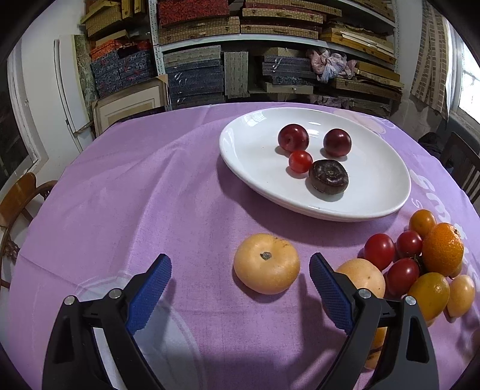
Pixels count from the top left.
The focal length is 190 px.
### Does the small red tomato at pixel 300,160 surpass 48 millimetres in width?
No

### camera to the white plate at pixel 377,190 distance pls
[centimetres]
18 centimetres from the camera.

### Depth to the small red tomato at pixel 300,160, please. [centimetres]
It's 19 centimetres away.

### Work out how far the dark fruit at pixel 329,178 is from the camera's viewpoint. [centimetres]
I'd say 17 centimetres.

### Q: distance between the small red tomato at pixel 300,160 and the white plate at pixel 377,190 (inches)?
Roughly 4 inches in a straight line.

